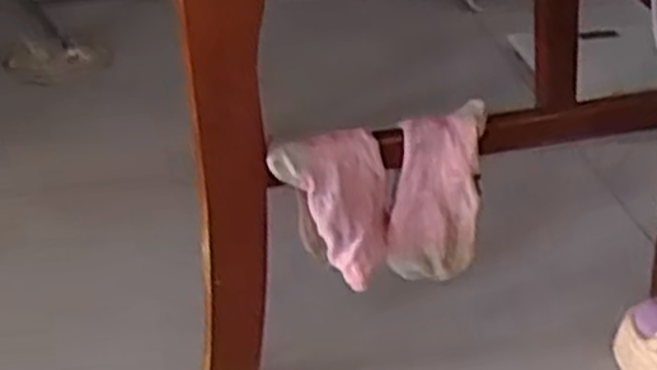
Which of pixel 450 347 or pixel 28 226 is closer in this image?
pixel 450 347

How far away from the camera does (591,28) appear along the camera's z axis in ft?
4.174

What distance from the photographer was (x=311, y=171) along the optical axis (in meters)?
0.624

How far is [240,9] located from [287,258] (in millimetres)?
391

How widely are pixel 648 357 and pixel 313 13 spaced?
0.696 meters

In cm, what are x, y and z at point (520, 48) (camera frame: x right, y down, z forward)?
(26.5, -18.8, 125.6)

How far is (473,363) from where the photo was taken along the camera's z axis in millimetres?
767

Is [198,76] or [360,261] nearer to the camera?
[198,76]

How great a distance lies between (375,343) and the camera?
0.790 m

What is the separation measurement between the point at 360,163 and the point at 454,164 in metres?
0.070

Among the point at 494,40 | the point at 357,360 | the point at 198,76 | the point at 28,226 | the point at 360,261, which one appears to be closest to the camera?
the point at 198,76

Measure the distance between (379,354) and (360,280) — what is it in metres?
0.149

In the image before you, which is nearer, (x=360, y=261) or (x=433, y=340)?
(x=360, y=261)

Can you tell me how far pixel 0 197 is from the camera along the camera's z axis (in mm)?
960

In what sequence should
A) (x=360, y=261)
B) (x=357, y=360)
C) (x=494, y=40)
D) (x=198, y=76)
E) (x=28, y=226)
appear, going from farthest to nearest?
(x=494, y=40)
(x=28, y=226)
(x=357, y=360)
(x=360, y=261)
(x=198, y=76)

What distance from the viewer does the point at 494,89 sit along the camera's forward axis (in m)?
1.418

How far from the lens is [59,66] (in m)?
1.237

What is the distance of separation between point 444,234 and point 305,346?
0.594 ft

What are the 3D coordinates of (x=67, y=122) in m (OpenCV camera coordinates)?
(-0.287, -0.069, 1.038)

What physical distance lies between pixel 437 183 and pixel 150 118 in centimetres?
46.7

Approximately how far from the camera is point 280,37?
1259 mm

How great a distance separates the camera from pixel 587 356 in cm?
77.2

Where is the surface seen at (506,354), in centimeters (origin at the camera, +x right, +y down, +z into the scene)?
(15.2, 14.4, 77.4)
